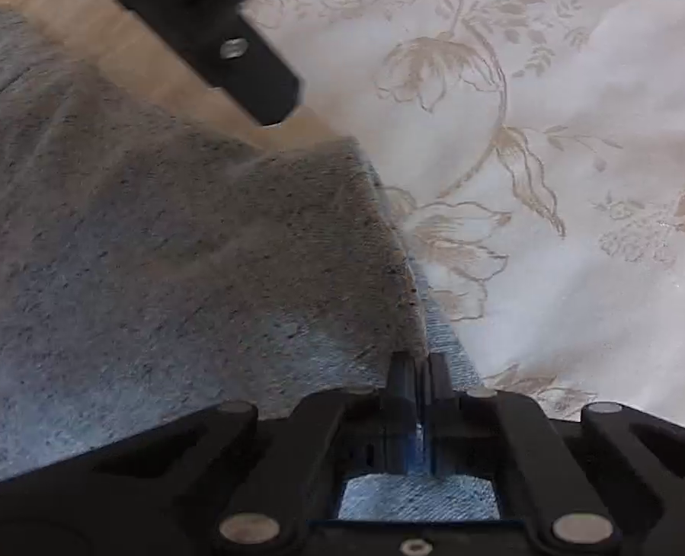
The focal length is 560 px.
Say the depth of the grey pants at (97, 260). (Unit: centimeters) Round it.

20 cm

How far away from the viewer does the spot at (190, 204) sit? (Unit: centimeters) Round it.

19 cm

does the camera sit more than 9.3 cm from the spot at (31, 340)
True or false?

true

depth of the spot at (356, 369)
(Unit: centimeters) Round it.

16 cm

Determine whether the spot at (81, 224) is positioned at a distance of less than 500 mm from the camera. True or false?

true

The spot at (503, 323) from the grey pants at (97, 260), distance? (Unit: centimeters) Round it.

15 cm

